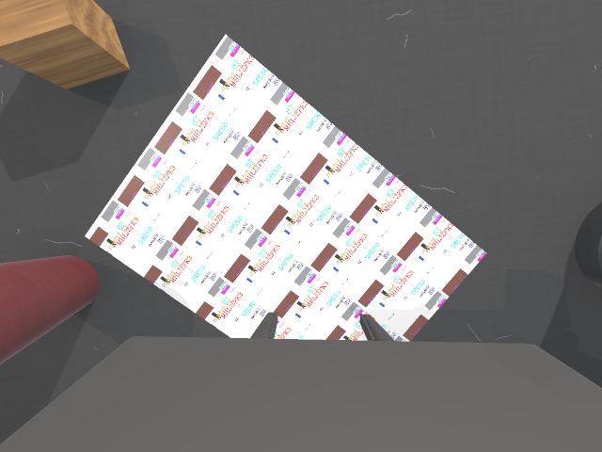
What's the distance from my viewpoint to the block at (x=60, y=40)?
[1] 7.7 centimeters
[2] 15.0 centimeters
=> [2] 15.0 centimeters
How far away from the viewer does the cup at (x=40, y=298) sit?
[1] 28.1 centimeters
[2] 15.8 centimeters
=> [2] 15.8 centimeters
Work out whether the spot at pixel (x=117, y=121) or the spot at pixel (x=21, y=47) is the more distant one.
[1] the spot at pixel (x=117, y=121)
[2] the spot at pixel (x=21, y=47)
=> [1] the spot at pixel (x=117, y=121)
